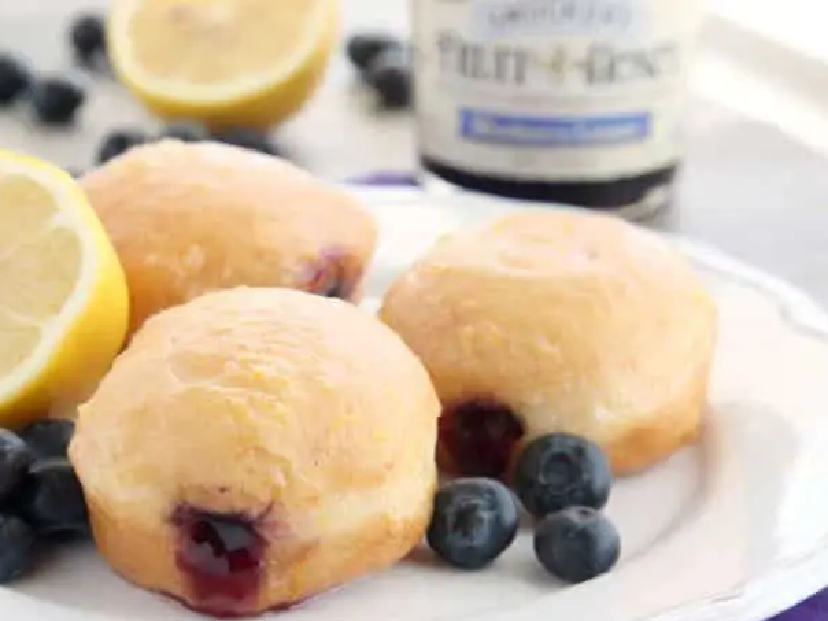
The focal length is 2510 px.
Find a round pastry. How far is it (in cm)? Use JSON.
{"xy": [257, 450], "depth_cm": 41.3}
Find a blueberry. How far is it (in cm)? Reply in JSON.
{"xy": [561, 475], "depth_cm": 43.9}
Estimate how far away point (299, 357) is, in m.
0.426
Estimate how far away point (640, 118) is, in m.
0.589
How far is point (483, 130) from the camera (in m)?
0.594
